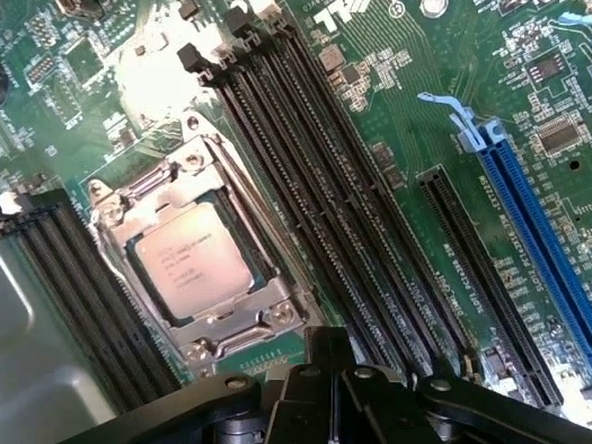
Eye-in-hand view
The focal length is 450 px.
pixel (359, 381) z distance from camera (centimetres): 11
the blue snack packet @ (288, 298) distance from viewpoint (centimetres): blue snack packet not found
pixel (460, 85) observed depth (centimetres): 14
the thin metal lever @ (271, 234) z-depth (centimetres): 17
